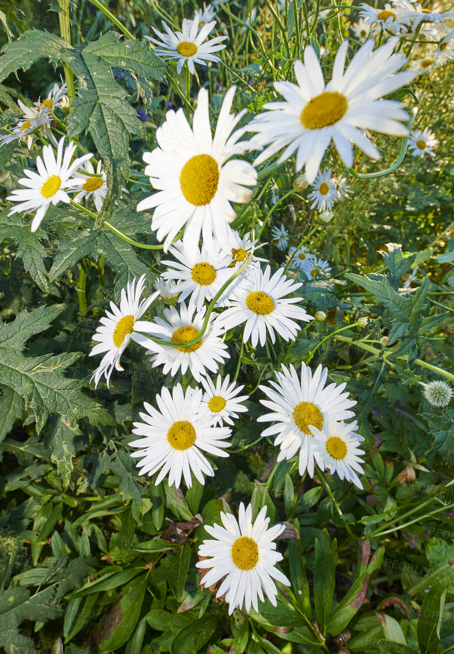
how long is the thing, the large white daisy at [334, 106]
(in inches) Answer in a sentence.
Tip to tip, the large white daisy at [334, 106] measures about 2.3 inches.

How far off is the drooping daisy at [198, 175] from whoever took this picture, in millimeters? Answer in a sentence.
Measured from the camera, the drooping daisy at [198, 175] is 172 millimeters away.

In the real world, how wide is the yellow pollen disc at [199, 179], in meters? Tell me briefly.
The yellow pollen disc at [199, 179] measures 0.021 meters across.

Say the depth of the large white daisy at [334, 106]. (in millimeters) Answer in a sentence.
The camera sees the large white daisy at [334, 106] at a depth of 145 millimeters.

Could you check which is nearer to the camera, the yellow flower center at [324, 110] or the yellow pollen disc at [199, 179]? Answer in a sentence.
Comparing how far the yellow flower center at [324, 110] and the yellow pollen disc at [199, 179] are from the camera, the nearer is the yellow flower center.

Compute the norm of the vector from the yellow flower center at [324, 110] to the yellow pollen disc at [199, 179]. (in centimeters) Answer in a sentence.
The vector from the yellow flower center at [324, 110] to the yellow pollen disc at [199, 179] has a length of 5.2 centimeters.

